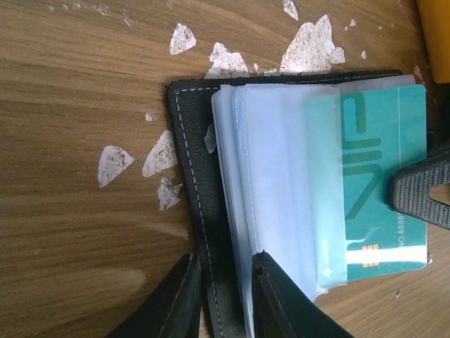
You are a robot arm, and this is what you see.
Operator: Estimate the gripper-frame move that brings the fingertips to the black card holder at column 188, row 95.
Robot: left 1.3cm, up 5.6cm, forward 2.1cm
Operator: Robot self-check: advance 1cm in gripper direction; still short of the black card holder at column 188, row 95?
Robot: yes
